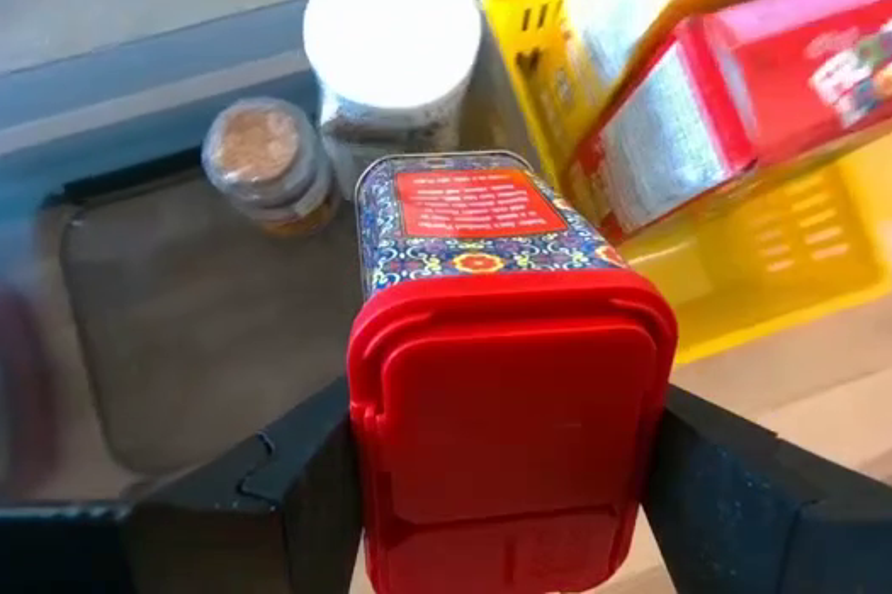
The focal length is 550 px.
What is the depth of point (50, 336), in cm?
21.9
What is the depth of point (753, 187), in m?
0.165
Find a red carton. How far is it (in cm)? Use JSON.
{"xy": [787, 85], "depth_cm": 12.6}
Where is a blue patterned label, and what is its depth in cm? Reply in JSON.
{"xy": [412, 257], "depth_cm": 8.4}
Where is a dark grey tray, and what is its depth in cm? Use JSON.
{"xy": [157, 306], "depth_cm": 23.3}
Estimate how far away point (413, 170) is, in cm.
12.2
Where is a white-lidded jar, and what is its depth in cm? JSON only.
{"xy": [391, 51], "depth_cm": 13.6}
